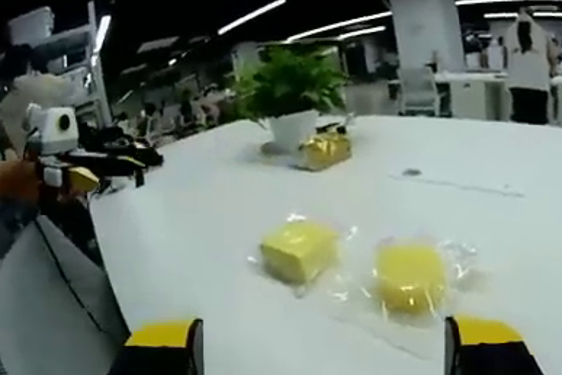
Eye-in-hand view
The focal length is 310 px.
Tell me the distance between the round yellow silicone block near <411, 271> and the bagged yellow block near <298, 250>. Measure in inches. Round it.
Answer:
roughly 6 in
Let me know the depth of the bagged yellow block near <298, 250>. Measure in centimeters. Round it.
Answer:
roughly 37 cm
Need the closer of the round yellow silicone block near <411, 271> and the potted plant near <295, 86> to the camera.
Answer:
the round yellow silicone block
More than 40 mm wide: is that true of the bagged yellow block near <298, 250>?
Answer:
yes
